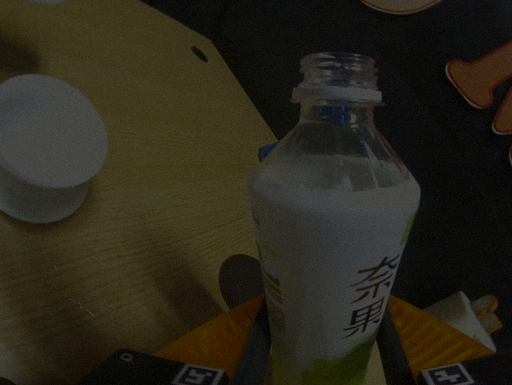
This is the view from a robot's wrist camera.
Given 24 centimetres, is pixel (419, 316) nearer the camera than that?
yes
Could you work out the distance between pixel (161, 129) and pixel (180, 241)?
18 centimetres
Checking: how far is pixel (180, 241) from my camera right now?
27 centimetres
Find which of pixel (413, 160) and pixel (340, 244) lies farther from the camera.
pixel (413, 160)
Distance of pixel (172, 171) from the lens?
33 centimetres
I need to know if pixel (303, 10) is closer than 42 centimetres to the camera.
no
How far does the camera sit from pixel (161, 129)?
36 centimetres
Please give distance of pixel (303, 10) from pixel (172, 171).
57 centimetres
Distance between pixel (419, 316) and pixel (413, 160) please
46 centimetres
